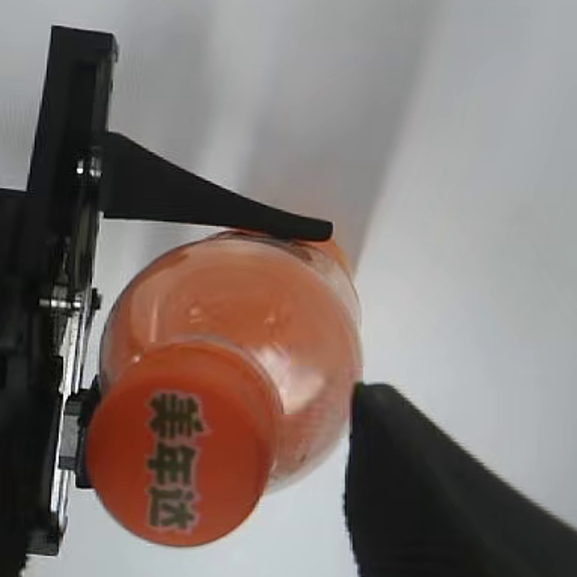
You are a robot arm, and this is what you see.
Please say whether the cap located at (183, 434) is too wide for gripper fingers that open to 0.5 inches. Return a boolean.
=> True
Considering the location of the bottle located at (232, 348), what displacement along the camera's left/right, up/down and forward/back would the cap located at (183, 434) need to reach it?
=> Right 0.3 inches; up 0.5 inches; forward 0.5 inches
